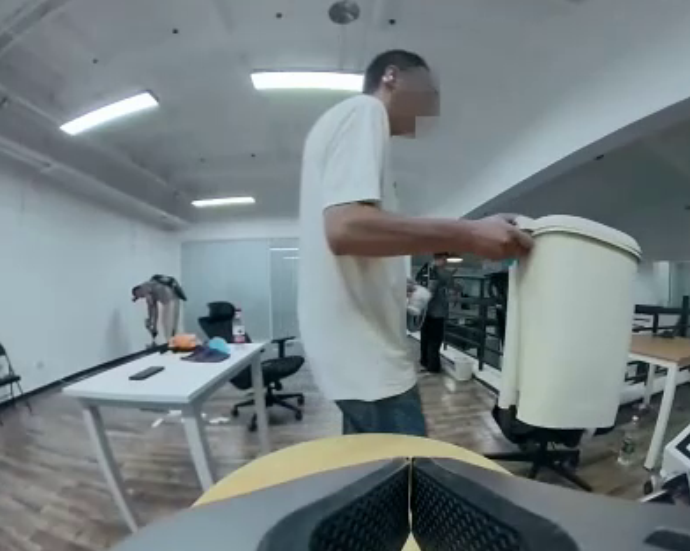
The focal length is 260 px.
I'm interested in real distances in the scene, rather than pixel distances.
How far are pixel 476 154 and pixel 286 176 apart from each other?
429.6 centimetres

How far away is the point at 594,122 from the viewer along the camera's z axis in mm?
1295

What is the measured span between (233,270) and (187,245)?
1.378m

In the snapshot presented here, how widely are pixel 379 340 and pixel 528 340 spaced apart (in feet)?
1.097

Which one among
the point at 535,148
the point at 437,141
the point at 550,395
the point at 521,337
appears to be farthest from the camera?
the point at 437,141

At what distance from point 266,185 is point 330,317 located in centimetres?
661.9

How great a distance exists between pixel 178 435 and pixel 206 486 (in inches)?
58.55

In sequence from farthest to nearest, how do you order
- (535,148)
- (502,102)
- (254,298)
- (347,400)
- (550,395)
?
(254,298) → (502,102) → (535,148) → (347,400) → (550,395)

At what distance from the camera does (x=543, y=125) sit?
1862 millimetres

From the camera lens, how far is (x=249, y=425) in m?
2.085

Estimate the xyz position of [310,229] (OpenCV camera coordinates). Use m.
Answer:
(-0.083, -0.111, 0.666)

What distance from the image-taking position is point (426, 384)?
9.397ft

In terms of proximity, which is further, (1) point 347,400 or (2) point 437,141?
(2) point 437,141

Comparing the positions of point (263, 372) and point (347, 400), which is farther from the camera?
point (263, 372)

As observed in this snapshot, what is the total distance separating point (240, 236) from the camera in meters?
6.532

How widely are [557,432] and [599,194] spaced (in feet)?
17.960

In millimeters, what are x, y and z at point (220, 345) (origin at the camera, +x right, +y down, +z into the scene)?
(-696, 363, 1432)

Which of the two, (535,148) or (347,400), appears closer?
(347,400)

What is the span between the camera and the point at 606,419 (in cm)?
30.4

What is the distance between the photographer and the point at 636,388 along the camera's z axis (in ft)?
5.259

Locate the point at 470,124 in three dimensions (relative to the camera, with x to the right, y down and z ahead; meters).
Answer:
(1.639, -2.219, 3.347)

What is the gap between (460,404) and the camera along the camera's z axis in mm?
2239

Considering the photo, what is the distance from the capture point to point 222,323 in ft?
8.131
